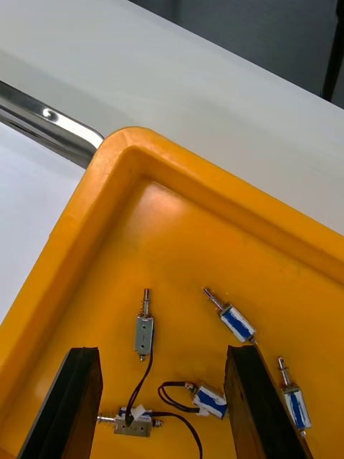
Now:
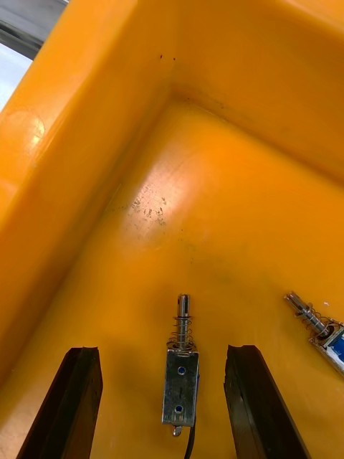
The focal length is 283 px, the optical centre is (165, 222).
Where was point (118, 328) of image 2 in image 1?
[112, 306]
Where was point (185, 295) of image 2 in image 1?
[147, 289]
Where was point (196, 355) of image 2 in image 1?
[151, 319]
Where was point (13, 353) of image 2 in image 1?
[56, 319]
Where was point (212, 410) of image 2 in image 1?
[163, 350]
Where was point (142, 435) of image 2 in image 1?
[125, 363]
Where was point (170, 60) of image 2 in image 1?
[135, 167]
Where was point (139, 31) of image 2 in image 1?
[115, 173]
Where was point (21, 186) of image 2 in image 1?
[68, 246]
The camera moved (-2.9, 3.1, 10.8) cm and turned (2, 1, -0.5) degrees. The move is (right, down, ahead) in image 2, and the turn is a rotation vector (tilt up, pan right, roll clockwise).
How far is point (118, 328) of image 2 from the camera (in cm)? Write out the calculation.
Match in image 1: (112, 306)
Lens distortion: small
Without the rotation = (112, 306) rotated by (-2, -1, 0.5) degrees = (105, 317)
Disparity in x = 105 − 118 = -13 px
Pixels from centre = 105 − 165 = -60 px
Depth = (focal length × move right − pixels from centre × move ahead) / disparity = (283 × (-2.9) − (-60) × 10.8) / (-13) = (-820.7 − (-648)) / (-13) = -172.7 / (-13) = 13.3 cm
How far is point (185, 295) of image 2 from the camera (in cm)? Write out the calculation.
Match in image 1: (147, 289)
Lens distortion: small
Without the rotation = (147, 289) rotated by (-2, -1, 0.5) degrees = (141, 299)
Disparity in x = 141 − 185 = -44 px
Pixels from centre = 141 − 165 = -24 px
Depth = (focal length × move right − pixels from centre × move ahead) / disparity = (283 × (-2.9) − (-24) × 10.8) / (-44) = (-820.7 − (-259.2)) / (-44) = -561.5 / (-44) = 12.8 cm
